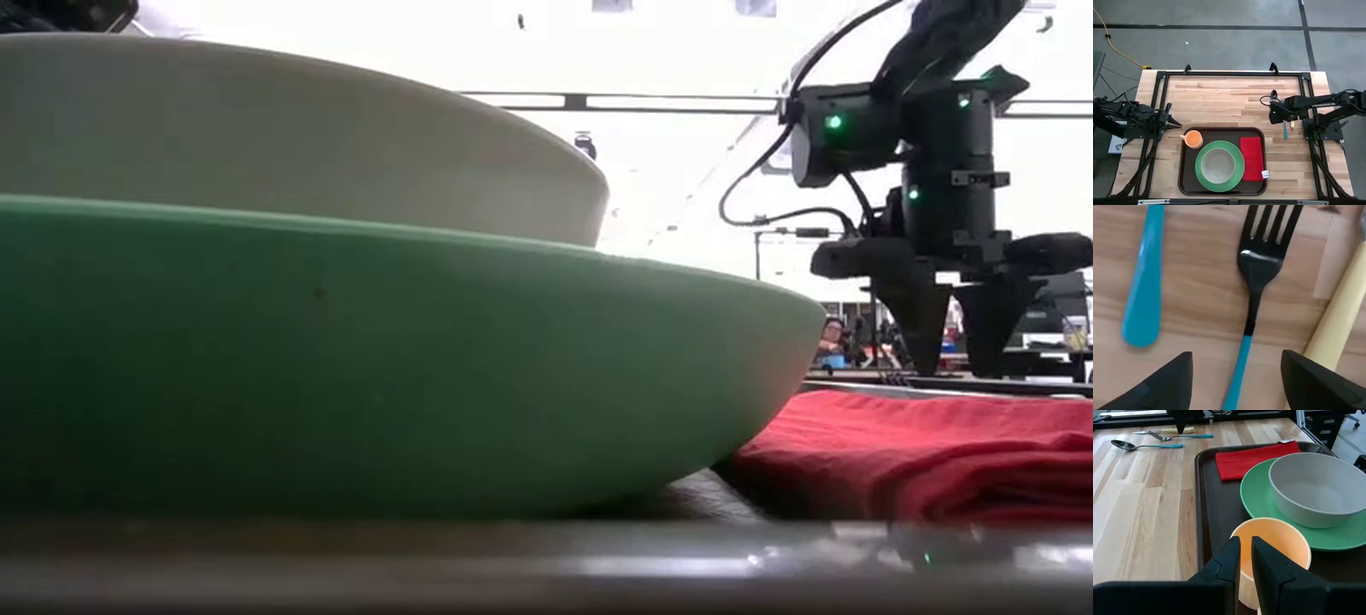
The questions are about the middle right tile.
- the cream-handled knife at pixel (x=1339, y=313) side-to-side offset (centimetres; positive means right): 6
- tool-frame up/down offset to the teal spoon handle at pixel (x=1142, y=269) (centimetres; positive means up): 4
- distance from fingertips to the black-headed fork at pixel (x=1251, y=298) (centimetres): 4
